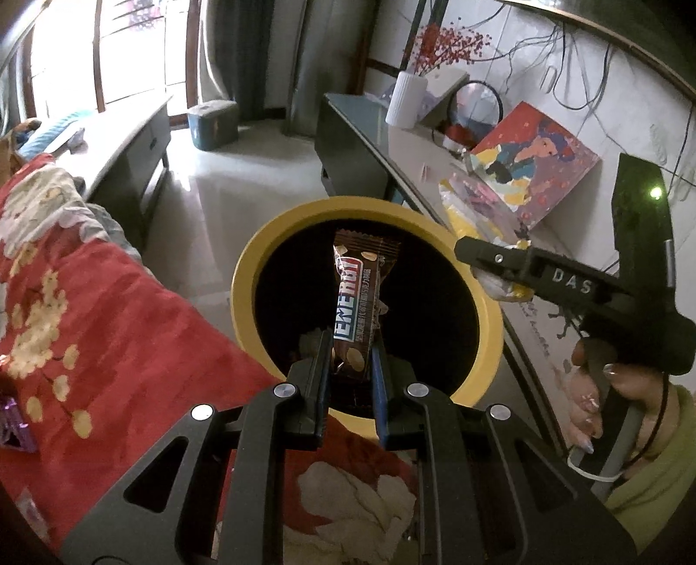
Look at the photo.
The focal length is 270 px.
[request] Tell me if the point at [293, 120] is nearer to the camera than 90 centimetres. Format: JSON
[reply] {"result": false}
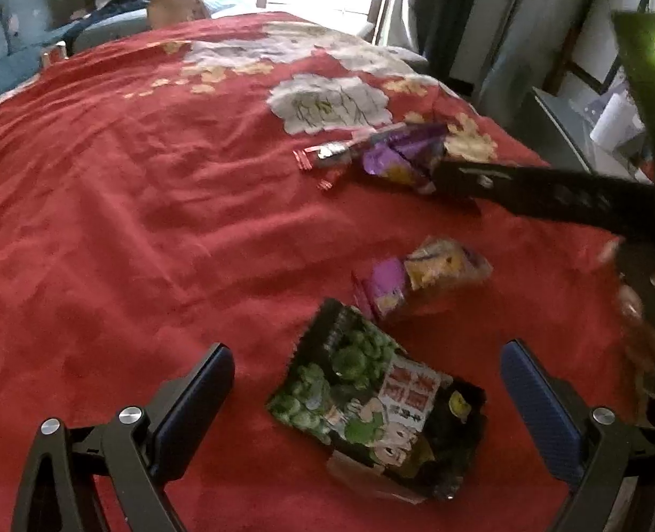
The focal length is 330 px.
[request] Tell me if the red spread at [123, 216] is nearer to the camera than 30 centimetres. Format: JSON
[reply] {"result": true}
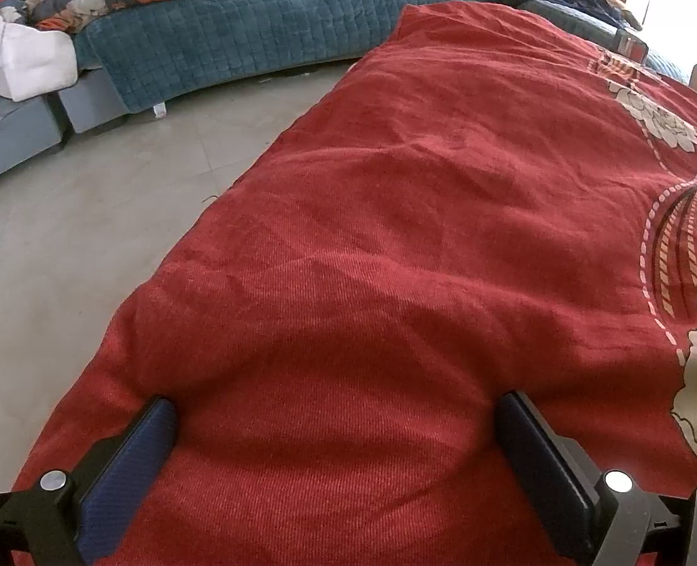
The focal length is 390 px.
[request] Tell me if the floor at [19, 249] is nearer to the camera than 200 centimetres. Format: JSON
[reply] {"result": true}
